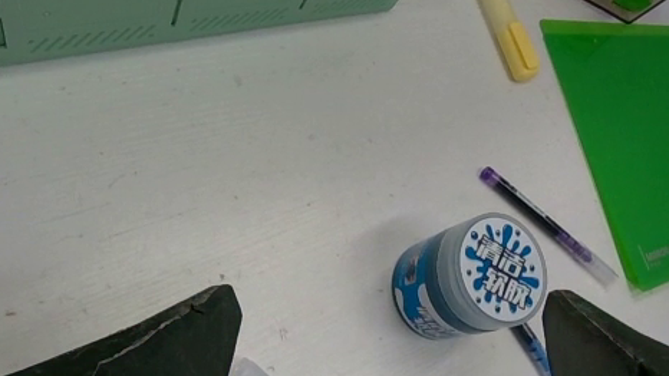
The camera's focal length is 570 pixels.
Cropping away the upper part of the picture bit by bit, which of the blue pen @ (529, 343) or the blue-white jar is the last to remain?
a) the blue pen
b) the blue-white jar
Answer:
a)
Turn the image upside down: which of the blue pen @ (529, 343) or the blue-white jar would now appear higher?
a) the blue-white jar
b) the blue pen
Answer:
b)
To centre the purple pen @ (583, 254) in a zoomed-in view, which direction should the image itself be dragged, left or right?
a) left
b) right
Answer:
a)
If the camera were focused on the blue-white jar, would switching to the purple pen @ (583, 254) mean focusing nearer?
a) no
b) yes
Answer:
a)
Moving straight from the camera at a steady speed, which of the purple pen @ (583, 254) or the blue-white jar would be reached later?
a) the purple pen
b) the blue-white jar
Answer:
a)
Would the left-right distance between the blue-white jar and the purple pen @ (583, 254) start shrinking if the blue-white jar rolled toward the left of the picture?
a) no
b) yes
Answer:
a)
